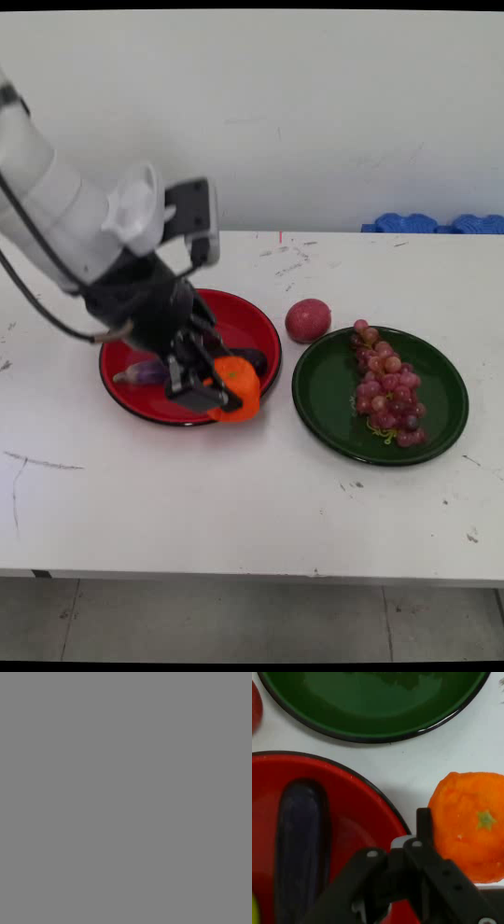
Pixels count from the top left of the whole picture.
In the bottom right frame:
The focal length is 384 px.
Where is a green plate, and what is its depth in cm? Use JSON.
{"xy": [378, 699], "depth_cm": 35.5}
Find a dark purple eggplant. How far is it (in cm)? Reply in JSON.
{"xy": [303, 845], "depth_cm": 29.0}
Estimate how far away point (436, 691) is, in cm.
35.5
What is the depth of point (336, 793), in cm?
31.9
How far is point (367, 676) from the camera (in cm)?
35.9
